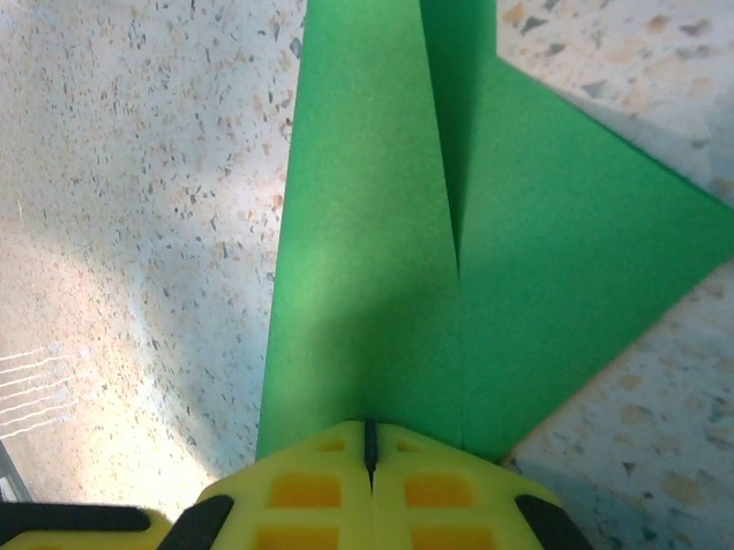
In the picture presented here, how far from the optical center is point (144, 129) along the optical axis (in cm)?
14.6

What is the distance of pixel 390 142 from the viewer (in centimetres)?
7.7

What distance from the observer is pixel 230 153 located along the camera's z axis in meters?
0.12

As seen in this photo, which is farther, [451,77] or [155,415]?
[155,415]

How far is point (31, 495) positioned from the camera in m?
0.46

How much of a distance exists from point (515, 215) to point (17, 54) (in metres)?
0.28

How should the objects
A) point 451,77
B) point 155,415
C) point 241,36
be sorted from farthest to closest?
point 155,415
point 241,36
point 451,77

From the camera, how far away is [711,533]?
56 millimetres

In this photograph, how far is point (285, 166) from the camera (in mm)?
101

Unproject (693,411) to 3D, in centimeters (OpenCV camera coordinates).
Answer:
(4.1, 1.7, 5.6)

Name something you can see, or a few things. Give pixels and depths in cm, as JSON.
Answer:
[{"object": "paper plane", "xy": [377, 228], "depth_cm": 8.2}]

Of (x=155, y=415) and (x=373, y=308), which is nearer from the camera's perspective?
(x=373, y=308)

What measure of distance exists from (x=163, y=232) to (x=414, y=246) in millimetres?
104

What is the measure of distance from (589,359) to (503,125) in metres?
0.04

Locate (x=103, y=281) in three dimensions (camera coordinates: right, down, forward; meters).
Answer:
(-0.117, 0.003, 0.199)

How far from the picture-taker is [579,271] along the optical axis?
6.1 cm

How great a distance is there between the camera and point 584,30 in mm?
57
